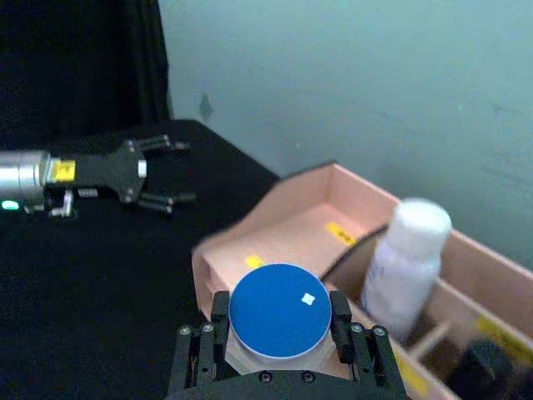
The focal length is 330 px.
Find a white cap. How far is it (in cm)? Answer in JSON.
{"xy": [419, 231], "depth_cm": 20.1}
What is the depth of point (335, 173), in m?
0.383
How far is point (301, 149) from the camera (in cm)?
56.3
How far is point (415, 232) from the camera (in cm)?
20.2
